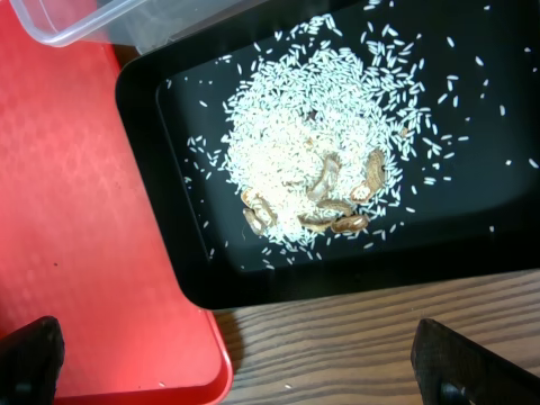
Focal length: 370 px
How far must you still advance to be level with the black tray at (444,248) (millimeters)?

The black tray is 142mm ahead.

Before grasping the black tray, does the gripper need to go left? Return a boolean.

false

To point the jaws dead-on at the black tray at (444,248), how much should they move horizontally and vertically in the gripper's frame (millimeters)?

You'd move 141mm right and 61mm down.

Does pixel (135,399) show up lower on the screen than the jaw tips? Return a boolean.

True.

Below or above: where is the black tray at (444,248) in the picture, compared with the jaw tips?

In the picture, the black tray at (444,248) is above the jaw tips.

